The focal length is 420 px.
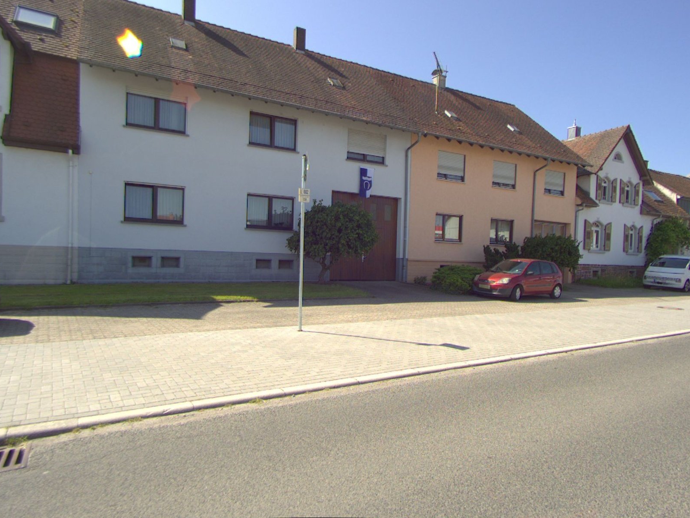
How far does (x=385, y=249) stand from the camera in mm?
19504

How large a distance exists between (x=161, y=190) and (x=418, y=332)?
1085 centimetres

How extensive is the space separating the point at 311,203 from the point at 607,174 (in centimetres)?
2134

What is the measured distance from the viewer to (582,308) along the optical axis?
1351 centimetres

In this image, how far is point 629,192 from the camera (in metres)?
28.6

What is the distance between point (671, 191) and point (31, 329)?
3912cm

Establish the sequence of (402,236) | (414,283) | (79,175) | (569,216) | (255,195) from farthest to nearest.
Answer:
(569,216)
(402,236)
(414,283)
(255,195)
(79,175)

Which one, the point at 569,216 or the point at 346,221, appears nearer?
the point at 346,221

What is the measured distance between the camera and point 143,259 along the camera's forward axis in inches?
559

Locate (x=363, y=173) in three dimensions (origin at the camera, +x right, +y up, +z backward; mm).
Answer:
(766, 3517, -18254)

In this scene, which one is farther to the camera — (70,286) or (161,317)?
(70,286)

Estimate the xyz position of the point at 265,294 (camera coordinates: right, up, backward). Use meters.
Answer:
(-2.30, -0.99, -12.09)

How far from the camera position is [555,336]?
338 inches

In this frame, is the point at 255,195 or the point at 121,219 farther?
the point at 255,195

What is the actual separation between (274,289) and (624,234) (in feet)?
84.6

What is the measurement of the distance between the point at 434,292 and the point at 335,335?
9.04 m

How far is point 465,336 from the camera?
804 cm

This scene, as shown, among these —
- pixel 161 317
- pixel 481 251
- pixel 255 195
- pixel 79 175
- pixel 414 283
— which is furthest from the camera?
pixel 481 251

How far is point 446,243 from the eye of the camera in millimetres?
20882

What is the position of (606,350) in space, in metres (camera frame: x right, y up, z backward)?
(4.54, -1.52, -7.62)

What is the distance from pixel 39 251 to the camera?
12.6 metres

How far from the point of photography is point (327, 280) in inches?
648

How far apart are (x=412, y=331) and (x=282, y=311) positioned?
10.5 feet
